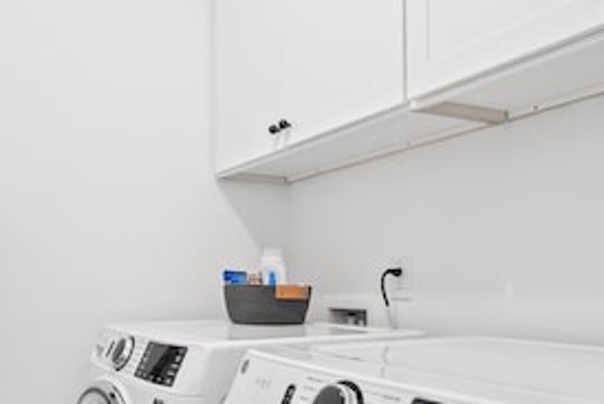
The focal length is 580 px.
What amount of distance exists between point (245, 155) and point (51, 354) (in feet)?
2.98

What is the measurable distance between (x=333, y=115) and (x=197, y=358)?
0.74 meters

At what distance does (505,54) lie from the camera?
46.2 inches

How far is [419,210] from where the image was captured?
68.2 inches

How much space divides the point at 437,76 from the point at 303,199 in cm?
101

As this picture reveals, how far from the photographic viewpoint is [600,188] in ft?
4.40

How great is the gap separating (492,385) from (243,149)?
1.34 meters

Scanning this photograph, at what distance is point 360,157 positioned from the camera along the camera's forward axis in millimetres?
1930

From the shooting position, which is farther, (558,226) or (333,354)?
(558,226)

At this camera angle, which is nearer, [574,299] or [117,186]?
[574,299]

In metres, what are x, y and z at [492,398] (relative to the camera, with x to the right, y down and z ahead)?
(0.20, 0.22, 0.66)

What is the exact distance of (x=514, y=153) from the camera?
1.51 meters

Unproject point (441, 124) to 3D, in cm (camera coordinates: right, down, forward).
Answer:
(33, -18, 159)

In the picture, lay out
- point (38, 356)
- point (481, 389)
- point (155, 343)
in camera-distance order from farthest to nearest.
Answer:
1. point (38, 356)
2. point (155, 343)
3. point (481, 389)

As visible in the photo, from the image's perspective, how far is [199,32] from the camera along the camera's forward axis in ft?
7.20

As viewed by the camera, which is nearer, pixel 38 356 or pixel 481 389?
pixel 481 389

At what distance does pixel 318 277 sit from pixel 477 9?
1.09m

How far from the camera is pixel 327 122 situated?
5.16 ft

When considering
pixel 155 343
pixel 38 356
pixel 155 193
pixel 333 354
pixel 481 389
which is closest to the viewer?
pixel 481 389

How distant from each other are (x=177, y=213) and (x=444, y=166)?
906mm

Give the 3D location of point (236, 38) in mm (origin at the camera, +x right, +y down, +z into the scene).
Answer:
(-236, -537, 2003)

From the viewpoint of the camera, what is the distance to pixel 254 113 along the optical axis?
74.5 inches

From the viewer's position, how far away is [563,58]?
3.77ft
